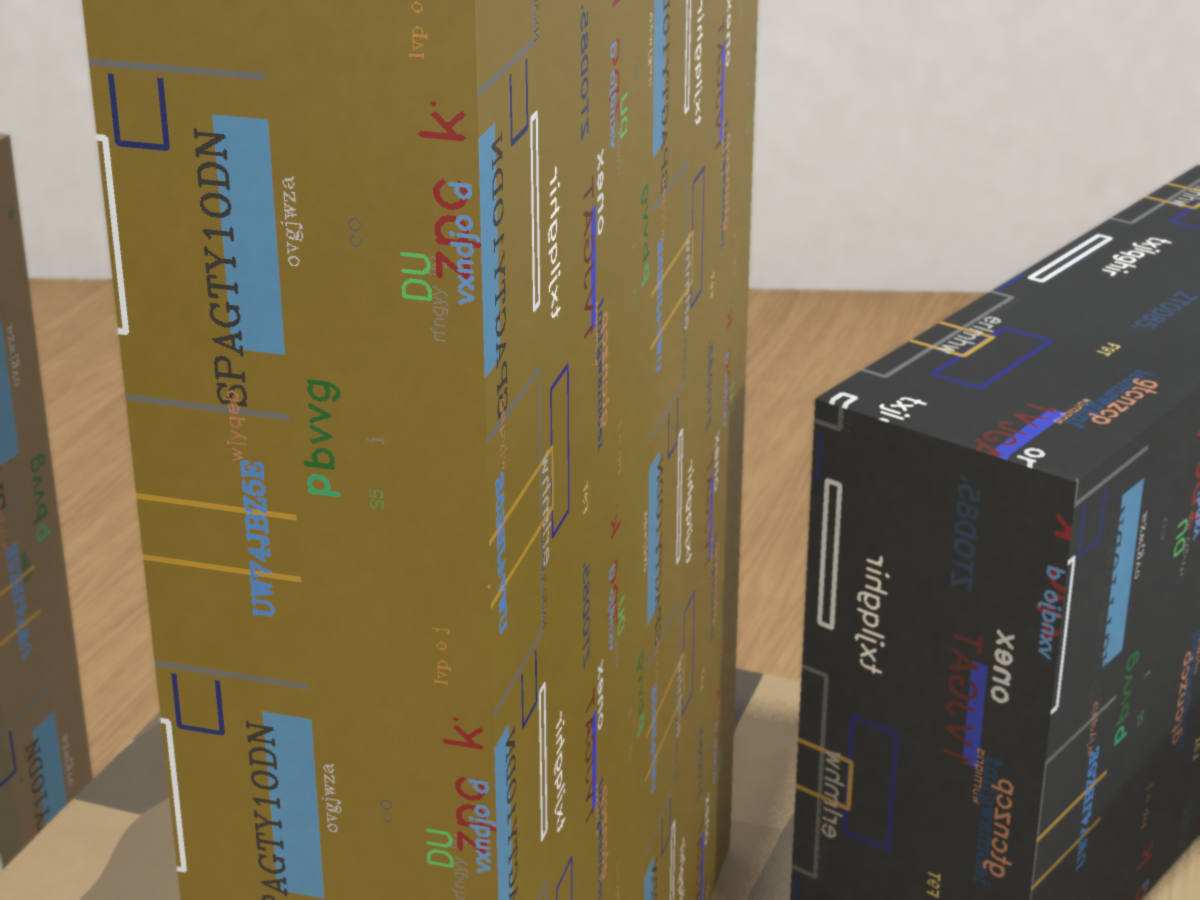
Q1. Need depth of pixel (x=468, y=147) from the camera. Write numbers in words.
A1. Twenty-nine centimetres.

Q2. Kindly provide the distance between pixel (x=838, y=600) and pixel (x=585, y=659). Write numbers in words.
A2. Eleven centimetres.

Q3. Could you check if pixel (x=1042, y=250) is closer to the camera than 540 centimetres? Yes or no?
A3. Yes.

